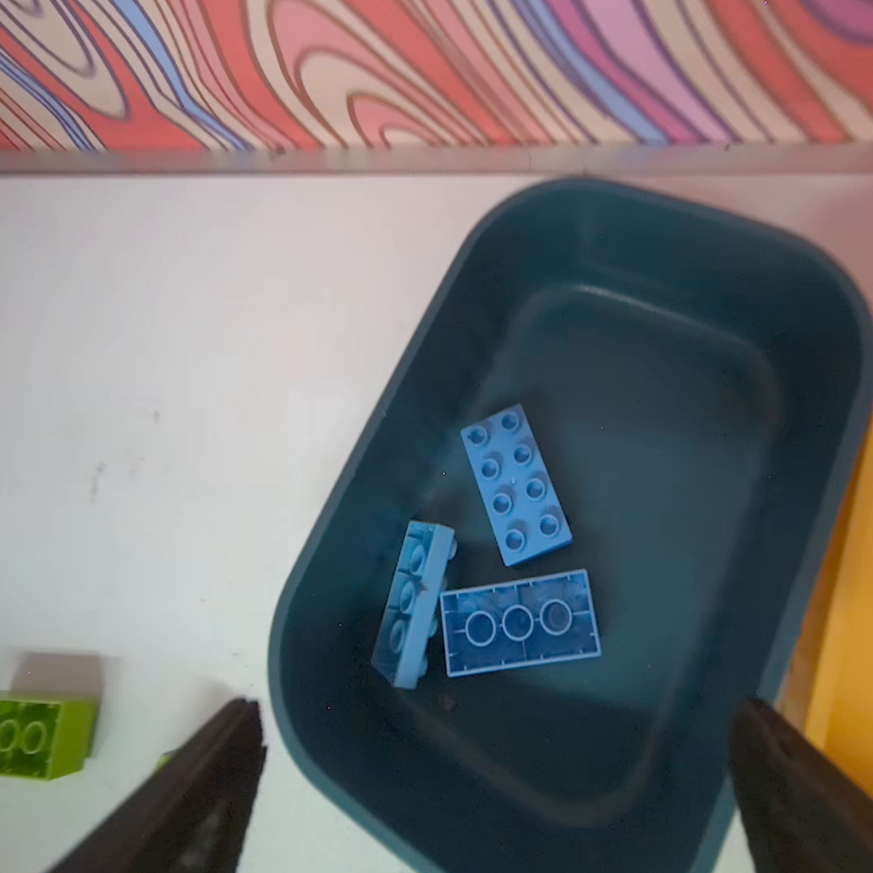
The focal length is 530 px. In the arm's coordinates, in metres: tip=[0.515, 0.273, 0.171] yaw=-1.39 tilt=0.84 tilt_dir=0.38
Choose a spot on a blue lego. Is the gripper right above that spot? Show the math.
Blue lego: pixel (526, 622)
Spot straight below the gripper: (555, 669)
Error right in the image ≈ -0.009 m
Error up in the image ≈ 0.018 m
Image right, in the arm's axes = (cos(yaw), sin(yaw)) = (cos(-1.39), sin(-1.39)) = (0.180, -0.984)
Image up, in the arm's axes = (-sin(yaw), cos(yaw)) = (0.984, 0.180)
Move = error right × image right + error up × image up = -0.009 × (0.180, -0.984) + 0.018 × (0.984, 0.180) = (0.016, 0.012) m
Target = tip + move = (0.515, 0.273) + (0.016, 0.012) = (0.531, 0.285) m
Distance to move = √(0.016² + 0.012²) = 0.02000 m
Lined up (within 0.02 m)? 0.02000 ≥ 0.02, so no
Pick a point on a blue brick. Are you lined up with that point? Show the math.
Blue brick: pixel (409, 622)
Spot straight below the gripper: (555, 669)
Error right in the image ≈ -0.062 m
Error up in the image ≈ 0.018 m
Image right, in the arm's axes = (cos(yaw), sin(yaw)) = (cos(-1.39), sin(-1.39)) = (0.180, -0.984)
Image up, in the arm's axes = (-sin(yaw), cos(yaw)) = (0.984, 0.180)
Move = error right × image right + error up × image up = -0.062 × (0.180, -0.984) + 0.018 × (0.984, 0.180) = (0.007, 0.064) m
Target = tip + move = (0.515, 0.273) + (0.007, 0.064) = (0.522, 0.337) m
Distance to move = √(0.007² + 0.064²) = 0.064 m
Lined up (within 0.02 m)? 0.064 ≥ 0.02, so no
